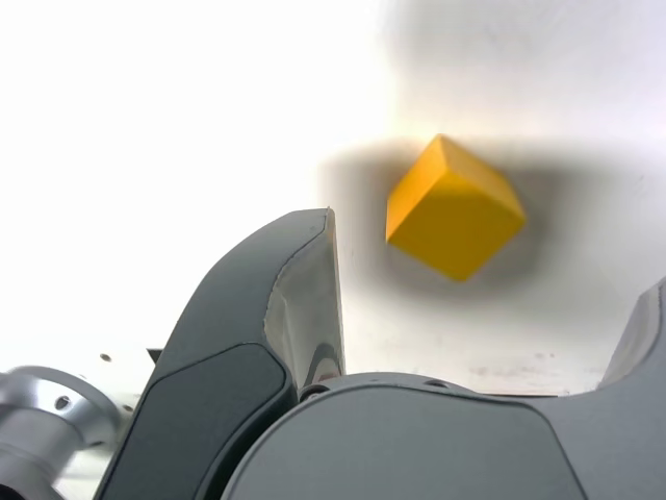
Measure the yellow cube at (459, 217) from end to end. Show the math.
Physical span ≈ 5.3 cm
Opposite edges: (402, 179), (501, 245)
Span in the image = √((501 - 402)² + (245 - 179)²) = 119 px
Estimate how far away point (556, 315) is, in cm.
23.0
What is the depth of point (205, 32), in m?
0.17
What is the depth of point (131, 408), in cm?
35.3
